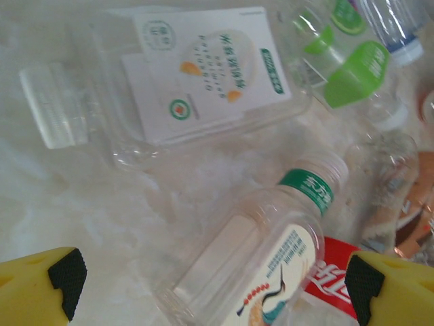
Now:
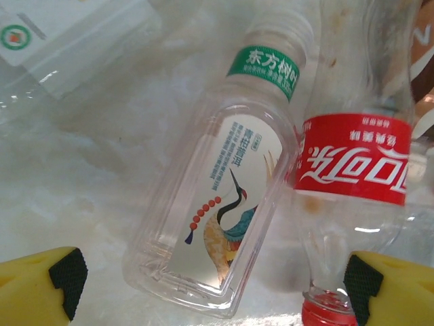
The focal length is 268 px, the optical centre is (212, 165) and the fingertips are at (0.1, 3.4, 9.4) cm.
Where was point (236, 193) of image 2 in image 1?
[279, 285]
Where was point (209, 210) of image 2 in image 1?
[259, 292]
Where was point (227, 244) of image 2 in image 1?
[262, 323]
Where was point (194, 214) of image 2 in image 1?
[249, 293]
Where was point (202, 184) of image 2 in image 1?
[261, 270]
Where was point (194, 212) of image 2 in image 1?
[250, 290]
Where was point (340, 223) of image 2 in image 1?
out of view
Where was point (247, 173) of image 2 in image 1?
[290, 271]
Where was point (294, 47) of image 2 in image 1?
[334, 182]
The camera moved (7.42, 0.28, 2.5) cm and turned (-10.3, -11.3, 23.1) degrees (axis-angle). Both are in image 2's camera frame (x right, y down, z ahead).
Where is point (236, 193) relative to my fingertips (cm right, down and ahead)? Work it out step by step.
Same point in image 1: (279, 285)
Lens distortion: small
With the camera's turn undone = (279, 285) rotated by (10.3, 11.3, -23.1) degrees = (367, 193)
Disparity in x = 367 - 236 = 131 px
Pixels from centre = 367 - 212 = 155 px
Depth = (focal length * move right - pixels from centre * move ahead) / disparity = (268 * 7.42 - 155 * 2.5) / 131 = (1988.56 - 387.5) / 131 = 1601.06 / 131 = 12.2 cm
Right of the camera = (x - centre x) * depth / focal length = (236 - 212) * 12.2 / 268 = 1.1 cm
Down from the camera = (y - centre y) * depth / focal length = (193 - 165) * 12.2 / 268 = 1.3 cm
From the fingertips = (right, down, depth) - fingertips = (1.1, 1.3, 12.2) - (0.1, 3.4, 9.4) = (1.0, -2.1, 2.8) cm
Is that point where the fingertips would close? no
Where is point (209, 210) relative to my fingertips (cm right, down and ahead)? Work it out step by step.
Same point in image 1: (259, 292)
Lens distortion: small
With the camera's turn undone = (259, 292) rotated by (10.3, 11.3, -23.1) degrees = (349, 206)
Disparity in x = 349 - 209 = 140 px
Pixels from centre = 349 - 212 = 137 px
Depth = (focal length * move right - pixels from centre * move ahead) / disparity = (268 * 7.42 - 137 * 2.5) / 140 = (1988.56 - 342.5) / 140 = 1646.06 / 140 = 11.8 cm
Right of the camera = (x - centre x) * depth / focal length = (209 - 212) * 11.8 / 268 = -0.1 cm
Down from the camera = (y - centre y) * depth / focal length = (210 - 165) * 11.8 / 268 = 2.0 cm
From the fingertips = (right, down, depth) - fingertips = (-0.1, 2.0, 11.8) - (0.1, 3.4, 9.4) = (-0.2, -1.4, 2.4) cm
Is that point where the fingertips would close? no
